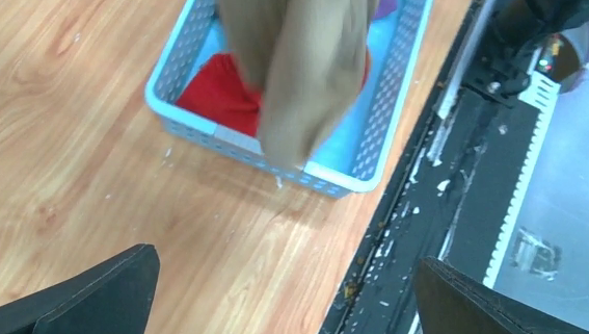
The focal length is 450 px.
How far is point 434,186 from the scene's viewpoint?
0.492 metres

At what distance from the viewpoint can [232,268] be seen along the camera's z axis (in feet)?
1.379

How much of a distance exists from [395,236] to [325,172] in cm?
13.6

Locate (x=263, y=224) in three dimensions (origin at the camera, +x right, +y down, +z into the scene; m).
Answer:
(-0.031, 0.057, 0.440)

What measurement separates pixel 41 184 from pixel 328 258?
28.1cm

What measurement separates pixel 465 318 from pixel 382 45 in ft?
1.499

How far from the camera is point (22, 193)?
0.402 metres

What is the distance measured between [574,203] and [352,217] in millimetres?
273

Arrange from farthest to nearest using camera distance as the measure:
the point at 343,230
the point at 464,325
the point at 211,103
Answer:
the point at 343,230 → the point at 211,103 → the point at 464,325

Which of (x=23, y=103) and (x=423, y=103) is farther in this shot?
(x=423, y=103)

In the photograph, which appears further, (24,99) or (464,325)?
(24,99)

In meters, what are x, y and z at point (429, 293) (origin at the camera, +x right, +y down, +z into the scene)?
(0.040, 0.037, 0.130)

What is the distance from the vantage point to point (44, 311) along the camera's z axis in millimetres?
84

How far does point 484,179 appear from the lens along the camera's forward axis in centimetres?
50.5

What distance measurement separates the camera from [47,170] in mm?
412

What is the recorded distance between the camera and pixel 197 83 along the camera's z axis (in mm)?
416

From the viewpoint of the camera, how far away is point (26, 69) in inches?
17.22

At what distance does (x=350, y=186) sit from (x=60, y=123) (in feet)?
0.925

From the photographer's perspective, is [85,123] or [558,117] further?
[558,117]

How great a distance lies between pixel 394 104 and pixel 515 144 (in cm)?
20.1

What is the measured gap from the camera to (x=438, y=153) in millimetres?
506

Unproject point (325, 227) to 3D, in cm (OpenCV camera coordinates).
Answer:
(3.1, 6.1, 45.2)

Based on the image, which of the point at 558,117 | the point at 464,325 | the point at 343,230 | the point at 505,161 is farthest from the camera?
the point at 558,117
